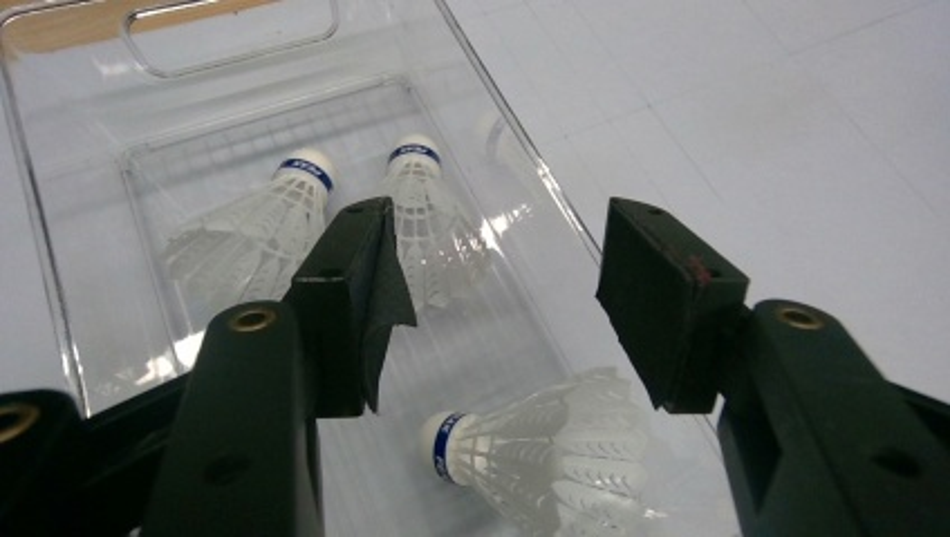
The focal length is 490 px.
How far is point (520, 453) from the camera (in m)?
0.14
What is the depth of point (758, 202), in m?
0.27
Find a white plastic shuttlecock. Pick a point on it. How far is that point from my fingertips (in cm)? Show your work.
Where the fingertips would meet: at (497, 247), depth: about 10.8 cm
White plastic shuttlecock: at (545, 455), depth: about 13.0 cm
Forward = object depth - fingertip depth = 13.0 - 10.8 = 2.2 cm
Right of the fingertips: about 1.4 cm
Down from the fingertips: about 5.5 cm
Straight-line distance = sqrt(forward^2 + right^2 + down^2) = sqrt(2.2^2 + 1.4^2 + 5.5^2) = 6.1 cm
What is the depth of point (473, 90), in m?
0.28
